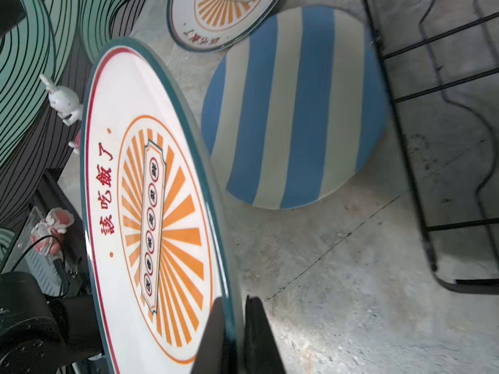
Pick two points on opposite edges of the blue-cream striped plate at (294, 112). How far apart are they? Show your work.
Physical size ≈ 19.7 cm
Edge pixels: (270, 17), (314, 201)
Apparent size = √((314 - 270)² + (201 - 17)²) = 189 px
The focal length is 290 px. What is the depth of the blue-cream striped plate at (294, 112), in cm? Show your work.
Distance from the camera = focal length · physical size / apparent size = 290 · 19.7 / 189 = 30.2 cm
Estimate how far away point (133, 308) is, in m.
0.19
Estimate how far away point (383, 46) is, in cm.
25.6
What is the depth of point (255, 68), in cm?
33.0
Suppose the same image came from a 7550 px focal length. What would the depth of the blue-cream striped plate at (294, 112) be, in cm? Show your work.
Distance from the camera = focal length · physical size / apparent size = 7550 · 19.7 / 189 = 787.0 cm
